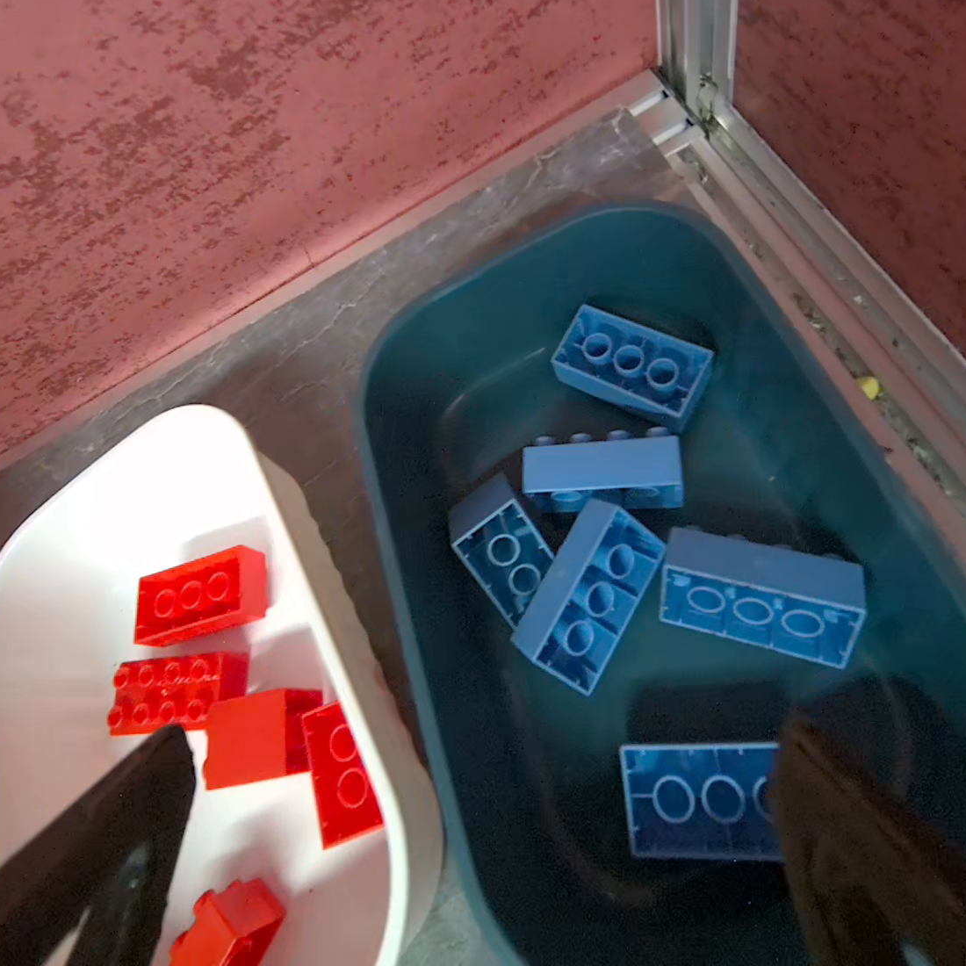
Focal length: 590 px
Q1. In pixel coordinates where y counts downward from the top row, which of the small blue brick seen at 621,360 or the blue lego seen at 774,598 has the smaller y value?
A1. the small blue brick

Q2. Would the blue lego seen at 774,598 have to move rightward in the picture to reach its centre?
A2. no

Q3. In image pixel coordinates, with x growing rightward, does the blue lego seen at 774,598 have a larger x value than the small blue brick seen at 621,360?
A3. yes

